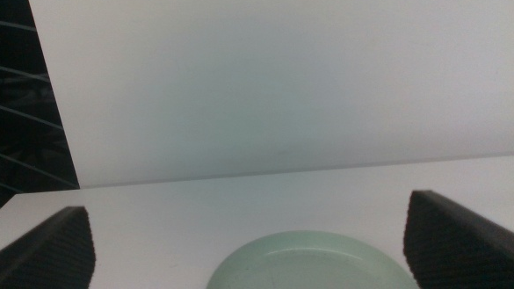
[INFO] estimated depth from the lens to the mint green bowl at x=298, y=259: 408 mm
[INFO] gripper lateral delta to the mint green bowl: 62 mm to the right
